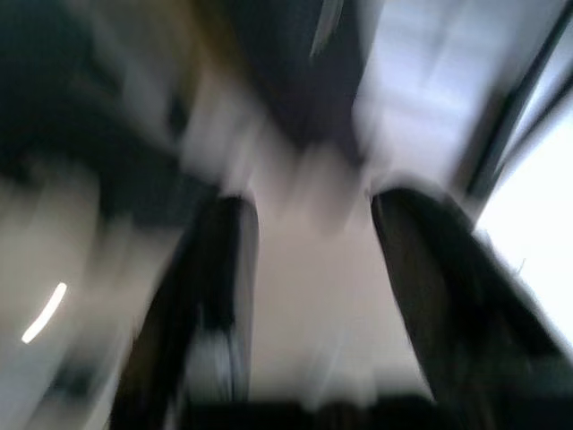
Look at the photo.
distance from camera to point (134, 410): 0.076 meters
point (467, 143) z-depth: 0.830 meters
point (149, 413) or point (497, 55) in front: Point (149, 413)
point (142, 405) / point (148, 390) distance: 0.004 meters
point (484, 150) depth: 0.828 meters
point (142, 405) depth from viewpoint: 0.077 meters
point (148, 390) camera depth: 0.081 meters
